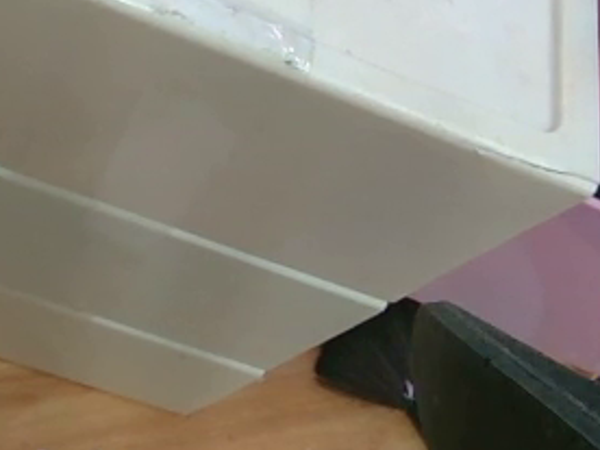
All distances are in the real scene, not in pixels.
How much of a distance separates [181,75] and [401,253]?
80 millimetres

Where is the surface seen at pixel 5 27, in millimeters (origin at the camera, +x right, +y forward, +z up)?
(-58, 177, 39)

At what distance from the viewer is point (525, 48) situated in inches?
8.37

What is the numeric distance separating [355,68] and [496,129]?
0.106 ft

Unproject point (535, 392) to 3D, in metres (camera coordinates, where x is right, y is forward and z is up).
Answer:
(0.025, 0.110, -0.018)

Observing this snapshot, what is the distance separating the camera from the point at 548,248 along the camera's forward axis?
0.24 m

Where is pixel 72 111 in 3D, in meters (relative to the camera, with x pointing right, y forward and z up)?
(-0.050, 0.201, 0.025)

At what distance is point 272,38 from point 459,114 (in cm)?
4.2

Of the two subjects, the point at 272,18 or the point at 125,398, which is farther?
the point at 125,398

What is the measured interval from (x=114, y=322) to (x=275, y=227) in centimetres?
10.1

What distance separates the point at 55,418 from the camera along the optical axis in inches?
14.69

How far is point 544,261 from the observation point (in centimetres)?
24.4

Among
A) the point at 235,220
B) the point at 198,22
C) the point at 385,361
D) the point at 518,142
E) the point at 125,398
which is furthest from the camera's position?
the point at 385,361

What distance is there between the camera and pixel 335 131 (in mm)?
195

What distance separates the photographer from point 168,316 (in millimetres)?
298

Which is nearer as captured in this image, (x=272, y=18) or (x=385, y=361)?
(x=272, y=18)

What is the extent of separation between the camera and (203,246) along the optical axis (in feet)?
0.81

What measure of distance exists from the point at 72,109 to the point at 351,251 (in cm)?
8.1

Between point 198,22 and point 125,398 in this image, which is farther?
point 125,398

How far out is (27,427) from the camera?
36.7 centimetres

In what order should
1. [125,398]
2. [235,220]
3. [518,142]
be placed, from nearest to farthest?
[518,142]
[235,220]
[125,398]

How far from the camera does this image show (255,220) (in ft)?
0.77

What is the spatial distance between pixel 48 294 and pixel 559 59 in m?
0.17
